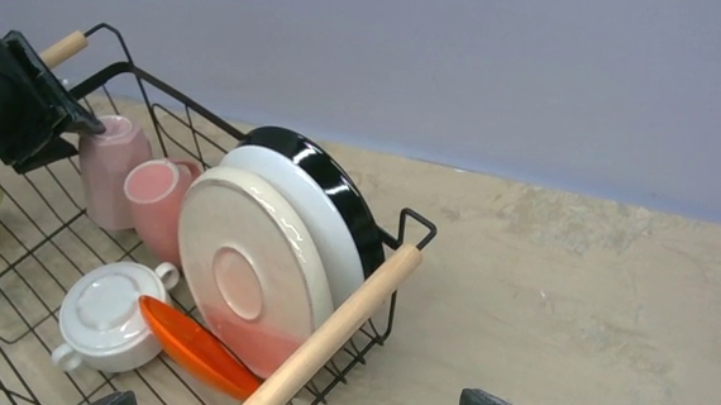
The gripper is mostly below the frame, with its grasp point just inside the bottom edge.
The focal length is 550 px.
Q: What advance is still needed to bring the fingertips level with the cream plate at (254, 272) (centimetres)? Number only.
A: 26.1
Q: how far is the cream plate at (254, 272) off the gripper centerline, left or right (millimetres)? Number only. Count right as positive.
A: -36
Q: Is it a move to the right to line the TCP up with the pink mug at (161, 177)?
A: no
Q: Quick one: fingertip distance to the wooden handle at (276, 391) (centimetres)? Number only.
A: 19.9
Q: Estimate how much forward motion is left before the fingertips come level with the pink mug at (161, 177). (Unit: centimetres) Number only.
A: 38.1
